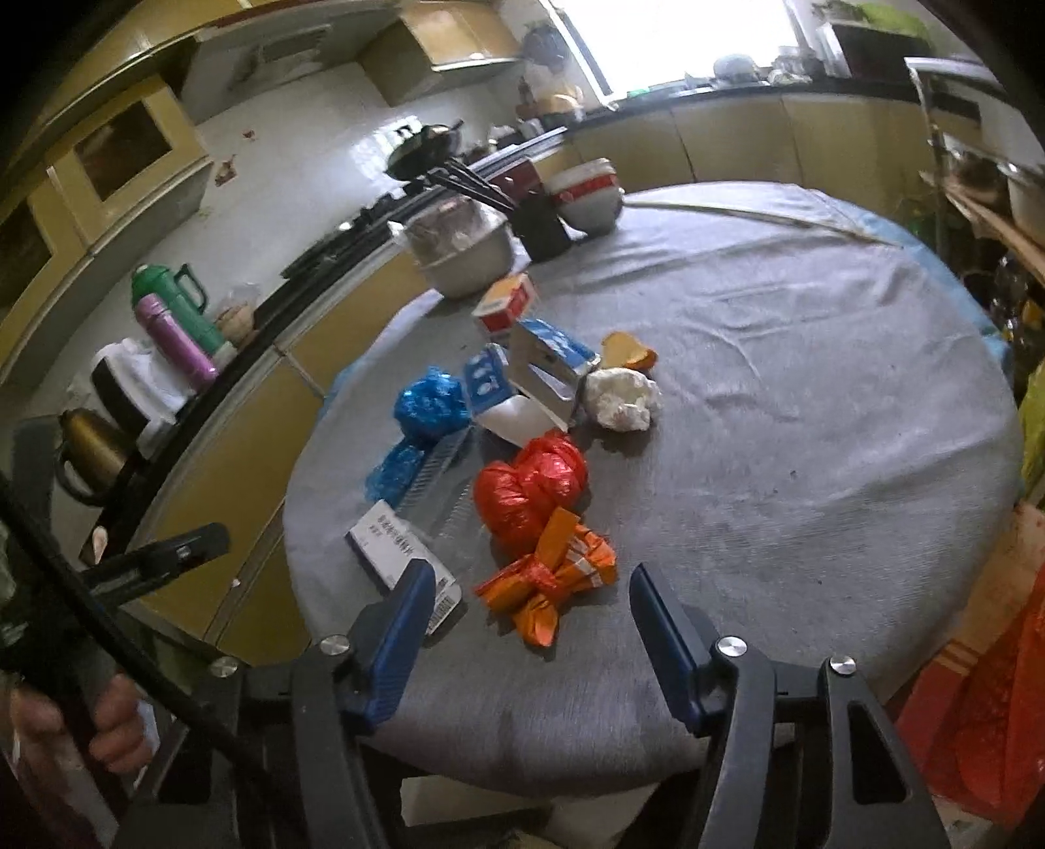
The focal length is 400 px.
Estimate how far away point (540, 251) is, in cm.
56.6
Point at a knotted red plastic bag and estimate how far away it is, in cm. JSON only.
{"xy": [516, 499], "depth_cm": 21.5}
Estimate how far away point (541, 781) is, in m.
0.150
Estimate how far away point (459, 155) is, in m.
1.122
